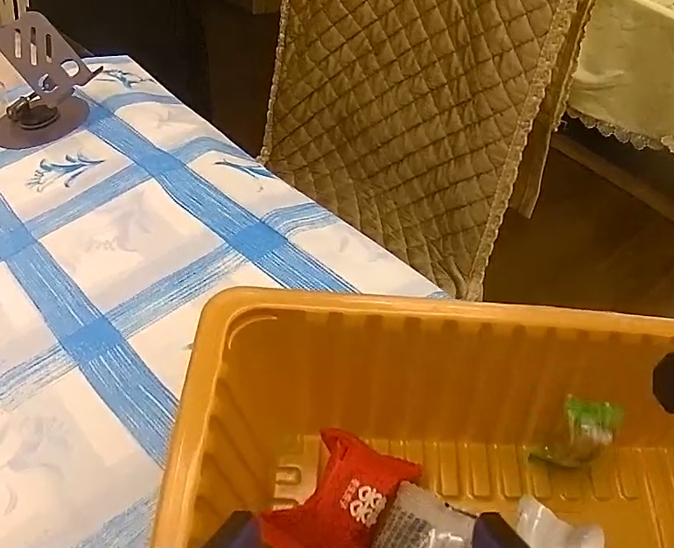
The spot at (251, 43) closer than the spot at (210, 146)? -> no
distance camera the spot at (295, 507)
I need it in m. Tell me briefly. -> Looking through the camera, the spot at (295, 507) is about 0.267 meters away.
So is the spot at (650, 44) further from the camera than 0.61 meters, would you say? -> yes
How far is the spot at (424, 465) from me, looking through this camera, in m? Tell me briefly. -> Relative to the camera, the spot at (424, 465) sits at a depth of 0.284 meters.
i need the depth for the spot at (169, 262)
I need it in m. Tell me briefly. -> Relative to the camera, the spot at (169, 262) sits at a depth of 0.380 meters.
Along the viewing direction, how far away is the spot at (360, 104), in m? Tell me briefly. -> From the lens, the spot at (360, 104) is about 0.871 meters away.
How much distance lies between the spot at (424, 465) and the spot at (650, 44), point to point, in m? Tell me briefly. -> The estimated distance from the spot at (650, 44) to the spot at (424, 465) is 1.636 meters.
